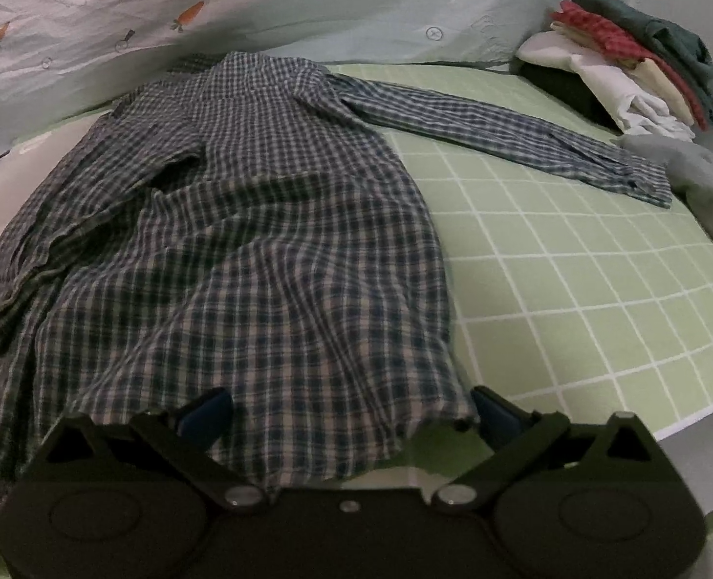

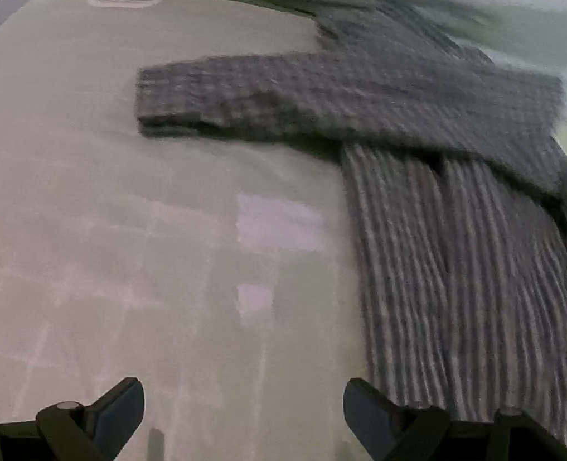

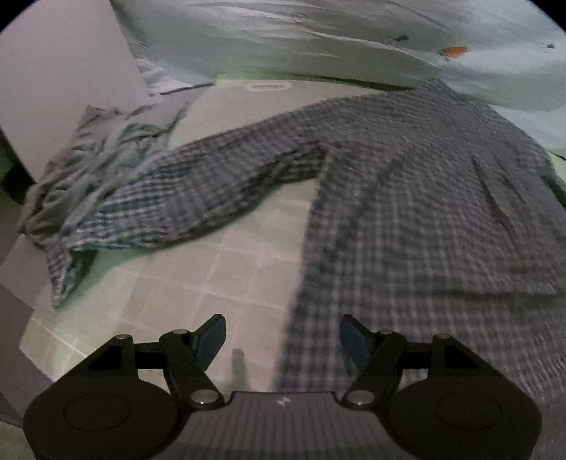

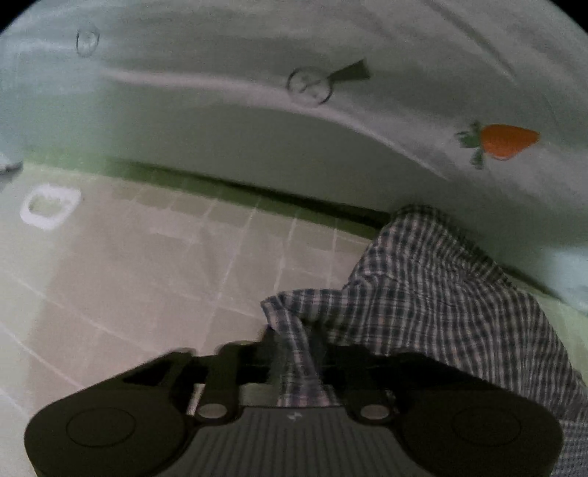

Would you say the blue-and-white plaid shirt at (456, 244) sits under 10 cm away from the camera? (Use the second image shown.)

no

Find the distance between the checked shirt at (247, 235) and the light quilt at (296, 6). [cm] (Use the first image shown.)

51.3

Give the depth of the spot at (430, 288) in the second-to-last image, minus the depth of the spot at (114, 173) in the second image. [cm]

-7.1

